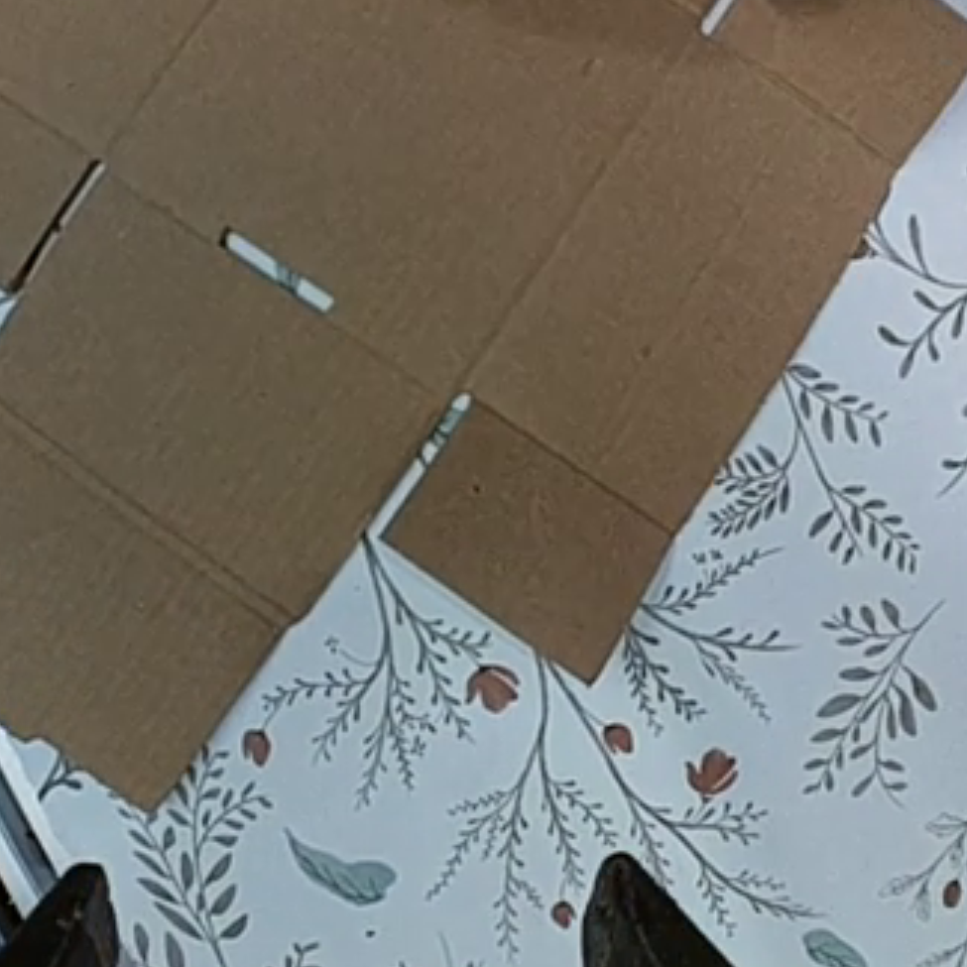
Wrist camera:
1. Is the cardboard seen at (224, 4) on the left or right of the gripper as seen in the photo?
left
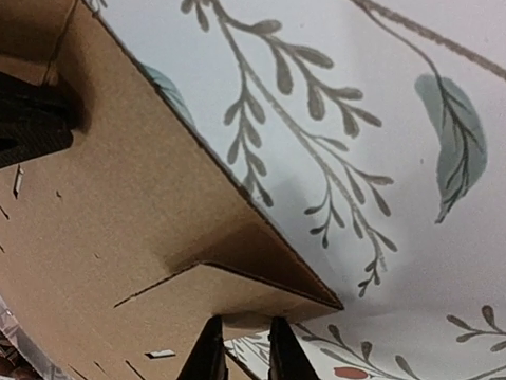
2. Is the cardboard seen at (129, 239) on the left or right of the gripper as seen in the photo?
left
